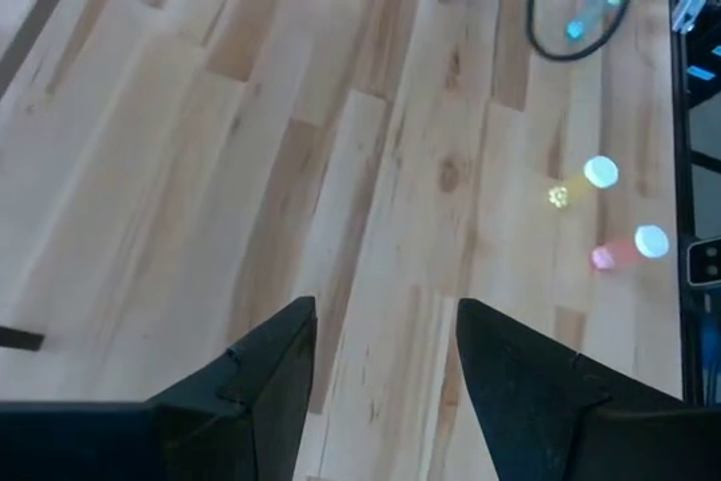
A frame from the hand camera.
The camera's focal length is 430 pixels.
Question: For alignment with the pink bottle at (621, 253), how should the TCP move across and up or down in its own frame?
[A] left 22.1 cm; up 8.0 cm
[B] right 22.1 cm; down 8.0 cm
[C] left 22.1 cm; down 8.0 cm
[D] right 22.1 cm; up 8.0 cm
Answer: B

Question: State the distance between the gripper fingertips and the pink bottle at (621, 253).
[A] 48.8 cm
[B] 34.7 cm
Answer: B

